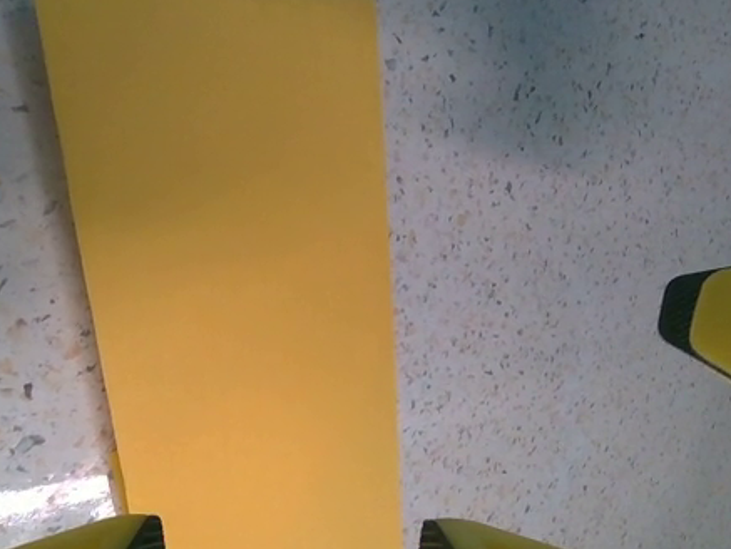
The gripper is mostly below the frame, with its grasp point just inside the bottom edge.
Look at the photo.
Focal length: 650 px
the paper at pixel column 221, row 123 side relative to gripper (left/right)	Left.
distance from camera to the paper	15.5 cm.
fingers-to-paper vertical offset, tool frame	Up 4.1 cm.
